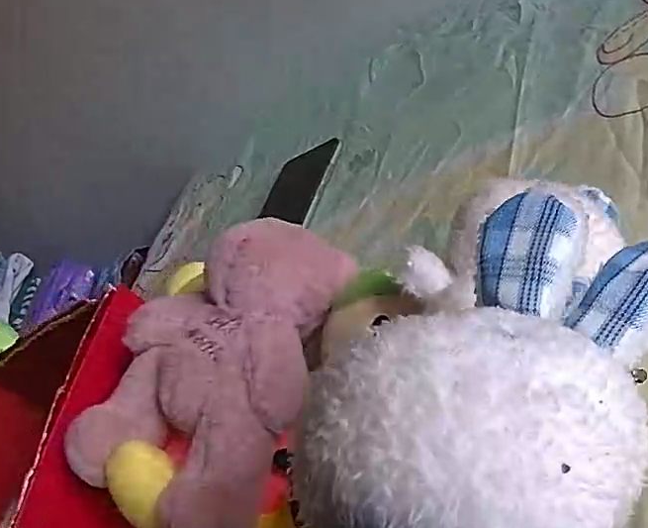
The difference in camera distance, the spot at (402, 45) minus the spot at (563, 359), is 23 inches.
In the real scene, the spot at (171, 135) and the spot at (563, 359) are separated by 34 inches, point to point.
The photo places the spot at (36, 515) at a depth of 13 inches.
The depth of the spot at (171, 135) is 36 inches.
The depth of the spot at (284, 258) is 13 inches.
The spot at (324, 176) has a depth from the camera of 24 inches.
